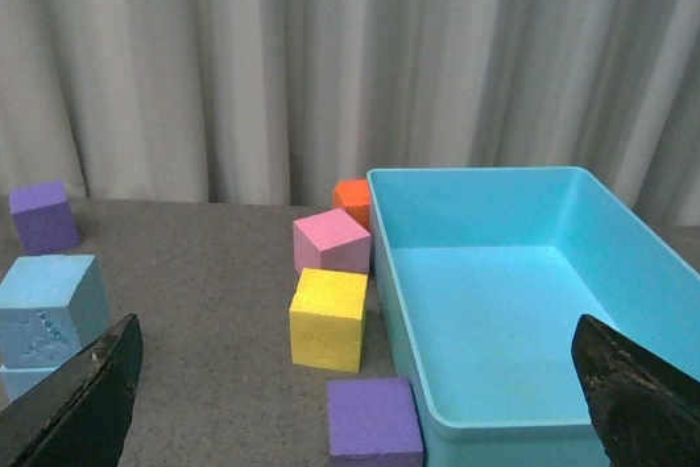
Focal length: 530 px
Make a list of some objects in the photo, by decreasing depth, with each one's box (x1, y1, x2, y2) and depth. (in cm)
- orange cube: [334, 178, 370, 231], 59.7 cm
- purple cube: [9, 181, 80, 256], 58.9 cm
- pink cube: [293, 208, 372, 274], 51.5 cm
- yellow cube: [290, 268, 368, 372], 43.5 cm

